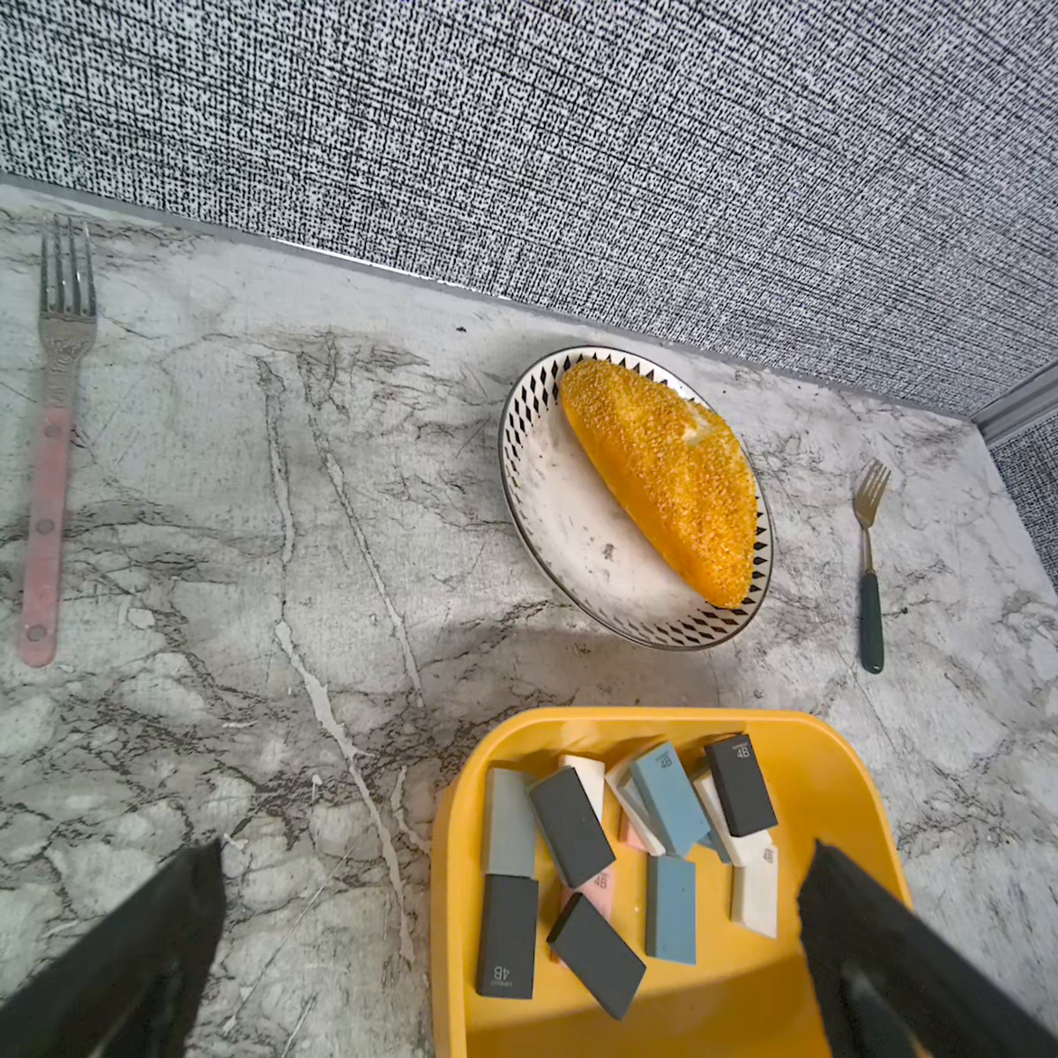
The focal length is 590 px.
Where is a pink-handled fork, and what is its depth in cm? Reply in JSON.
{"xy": [65, 270], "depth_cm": 30.9}
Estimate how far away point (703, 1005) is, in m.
0.295
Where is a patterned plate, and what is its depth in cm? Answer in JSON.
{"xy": [583, 538], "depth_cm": 37.0}
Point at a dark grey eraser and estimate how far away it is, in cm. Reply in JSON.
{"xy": [589, 945], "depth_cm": 26.4}
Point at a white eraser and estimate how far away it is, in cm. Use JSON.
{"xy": [759, 875], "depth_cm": 32.5}
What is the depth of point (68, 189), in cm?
34.4
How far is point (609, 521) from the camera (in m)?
0.383
